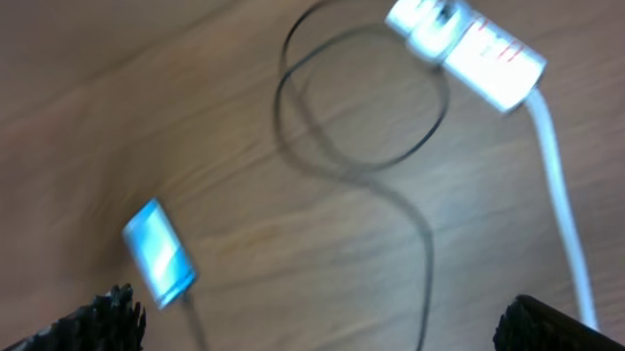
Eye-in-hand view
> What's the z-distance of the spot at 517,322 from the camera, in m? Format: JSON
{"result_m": 0.091}
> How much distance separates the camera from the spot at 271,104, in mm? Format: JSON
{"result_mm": 579}
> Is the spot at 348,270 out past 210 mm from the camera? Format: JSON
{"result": true}
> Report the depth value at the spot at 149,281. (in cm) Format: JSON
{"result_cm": 61.0}
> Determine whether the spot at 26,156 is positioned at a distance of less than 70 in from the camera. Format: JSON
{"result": true}
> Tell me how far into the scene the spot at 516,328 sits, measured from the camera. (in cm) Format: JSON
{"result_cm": 9.1}
